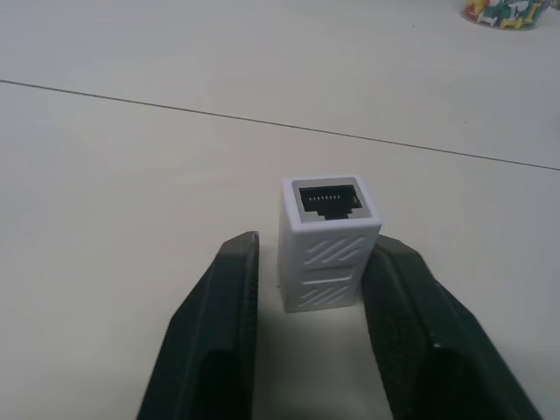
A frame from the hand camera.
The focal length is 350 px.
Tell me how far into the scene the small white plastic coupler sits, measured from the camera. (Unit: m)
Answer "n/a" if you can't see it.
Seen from the camera, the small white plastic coupler lies at a depth of 0.081 m.
